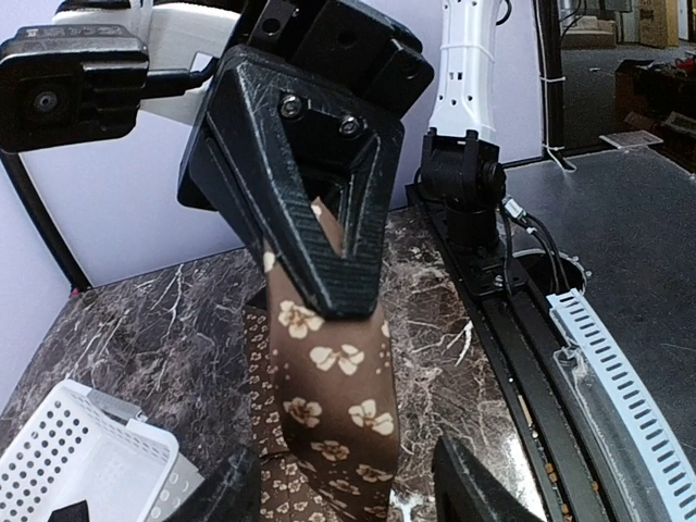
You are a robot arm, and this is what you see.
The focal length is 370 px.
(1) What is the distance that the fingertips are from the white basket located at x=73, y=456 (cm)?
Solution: The white basket located at x=73, y=456 sits 39.1 cm from the gripper's fingertips.
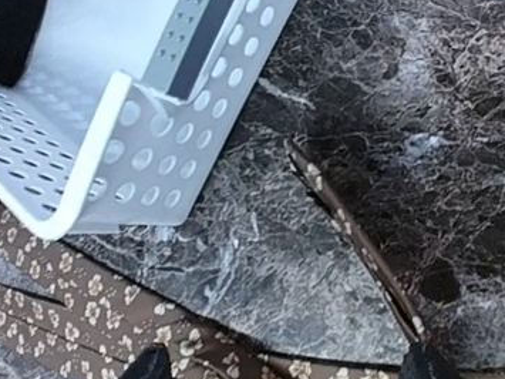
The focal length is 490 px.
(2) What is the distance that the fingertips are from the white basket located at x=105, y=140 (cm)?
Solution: The white basket located at x=105, y=140 sits 9.1 cm from the gripper's fingertips.
